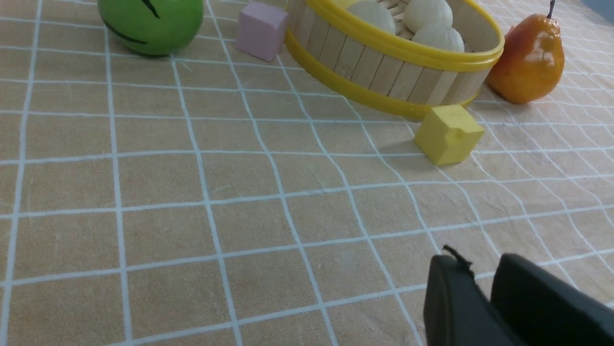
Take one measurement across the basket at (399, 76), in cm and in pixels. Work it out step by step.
Actual size ≈ 18.2 cm
Opposite edges: (294, 59), (498, 59)
Apparent size = 498 - 294 = 204 px
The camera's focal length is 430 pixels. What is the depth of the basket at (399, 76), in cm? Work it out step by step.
Depth = focal length × actual size / apparent size = 430 × 18.2 / 204 = 38.4 cm
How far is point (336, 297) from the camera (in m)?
0.24
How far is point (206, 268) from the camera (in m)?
0.23
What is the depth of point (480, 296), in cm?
9.4
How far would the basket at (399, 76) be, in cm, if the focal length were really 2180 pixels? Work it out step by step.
Depth = focal length × actual size / apparent size = 2180 × 18.2 / 204 = 194.5 cm
